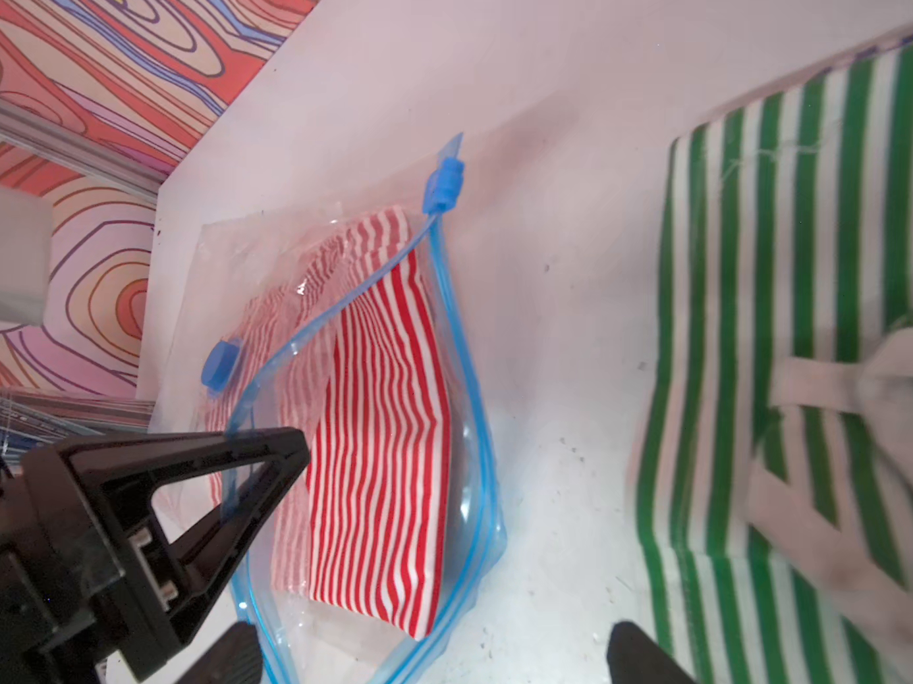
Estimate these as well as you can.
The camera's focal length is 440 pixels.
Compute the distance along the gripper's forward axis from the finger tips to the green-and-white striped garment at (829, 185). Reply in plain English.
Approximately 7.5 cm.
If the jaws kept going straight ahead, would they pass within 4 cm of the bag at (407, 552)?
no
How should I move, left or right, to get my gripper in line with the green-and-white striped garment at (829, 185)? Reply in plain English.
Confirmed: right.
How much distance separates the camera from the bag at (407, 552)? Reply in plain English.
22.7 cm, roughly.
In the wrist image, what vertical offset does the green-and-white striped garment at (829, 185) have from the end effector's pointing axis? Reply in plain English.
8.1 cm up.
